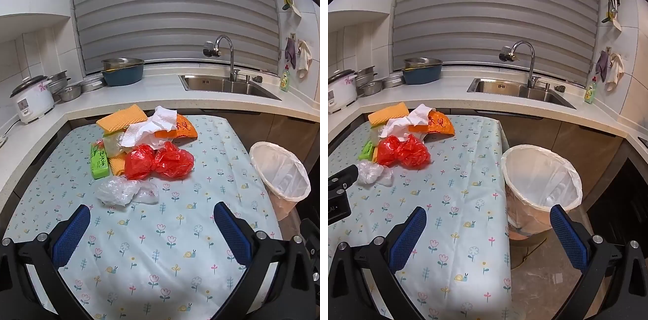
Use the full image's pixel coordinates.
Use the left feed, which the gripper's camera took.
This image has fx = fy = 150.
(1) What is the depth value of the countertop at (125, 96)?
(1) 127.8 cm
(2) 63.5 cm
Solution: 2
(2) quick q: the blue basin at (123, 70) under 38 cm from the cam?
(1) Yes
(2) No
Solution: 2
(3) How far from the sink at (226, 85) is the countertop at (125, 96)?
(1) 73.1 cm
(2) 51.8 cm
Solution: 1
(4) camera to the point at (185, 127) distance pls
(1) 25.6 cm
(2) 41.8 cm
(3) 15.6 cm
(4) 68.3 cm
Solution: 2
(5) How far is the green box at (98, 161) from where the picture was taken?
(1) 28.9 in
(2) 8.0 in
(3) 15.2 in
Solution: 3
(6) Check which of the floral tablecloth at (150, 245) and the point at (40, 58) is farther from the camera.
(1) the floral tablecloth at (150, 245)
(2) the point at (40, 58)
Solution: 2
